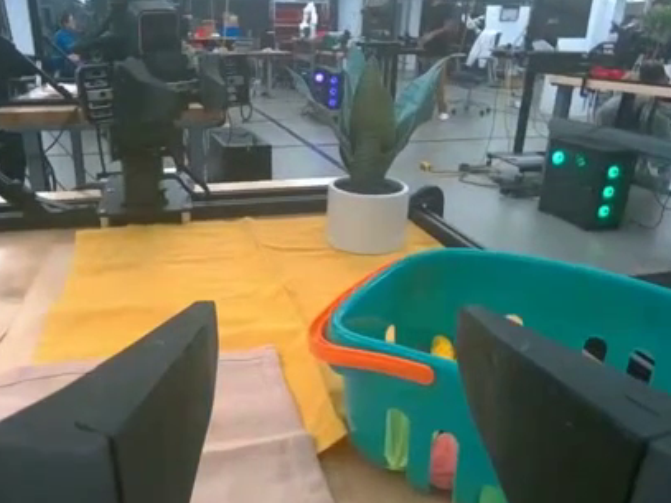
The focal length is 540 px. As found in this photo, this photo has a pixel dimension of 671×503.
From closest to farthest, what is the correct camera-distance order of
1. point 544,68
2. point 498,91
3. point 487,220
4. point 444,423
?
point 444,423, point 487,220, point 544,68, point 498,91

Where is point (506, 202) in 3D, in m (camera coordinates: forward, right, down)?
(3.863, 1.183, -0.345)

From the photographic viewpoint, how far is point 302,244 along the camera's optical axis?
0.663 m

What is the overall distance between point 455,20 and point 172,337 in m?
4.853

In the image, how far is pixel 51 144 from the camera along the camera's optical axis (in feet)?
6.265

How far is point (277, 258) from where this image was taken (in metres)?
0.620

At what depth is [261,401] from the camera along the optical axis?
0.373m

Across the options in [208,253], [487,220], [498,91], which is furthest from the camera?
[498,91]

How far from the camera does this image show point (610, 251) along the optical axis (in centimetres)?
304.8

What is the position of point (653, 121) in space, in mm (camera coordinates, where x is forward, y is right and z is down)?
(3508, 1963, -808)

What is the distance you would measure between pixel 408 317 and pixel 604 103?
395.9cm

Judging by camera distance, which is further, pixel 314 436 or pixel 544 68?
pixel 544 68

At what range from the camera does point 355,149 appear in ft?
2.041

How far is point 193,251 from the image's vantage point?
2.051ft

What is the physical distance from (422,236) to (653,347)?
36.3cm

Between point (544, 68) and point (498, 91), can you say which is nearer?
point (544, 68)

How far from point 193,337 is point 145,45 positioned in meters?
0.538

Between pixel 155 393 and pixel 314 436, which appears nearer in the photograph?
pixel 155 393

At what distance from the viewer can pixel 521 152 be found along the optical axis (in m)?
4.405

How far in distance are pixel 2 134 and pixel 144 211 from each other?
4.785 ft

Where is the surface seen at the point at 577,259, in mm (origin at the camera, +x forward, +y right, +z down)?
(2927, 1257, 43)

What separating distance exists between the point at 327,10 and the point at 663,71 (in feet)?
7.780

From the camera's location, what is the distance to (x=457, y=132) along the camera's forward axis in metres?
4.893
